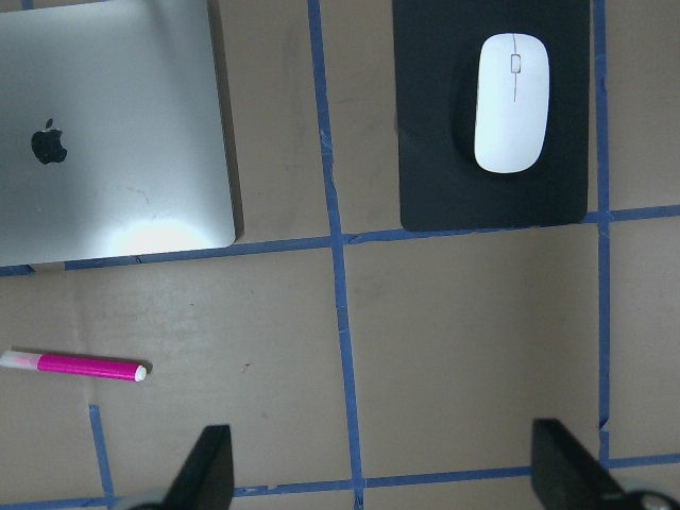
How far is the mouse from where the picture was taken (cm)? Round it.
40 cm.

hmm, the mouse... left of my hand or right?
Right.

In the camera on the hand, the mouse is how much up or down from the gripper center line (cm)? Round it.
Up 16 cm.

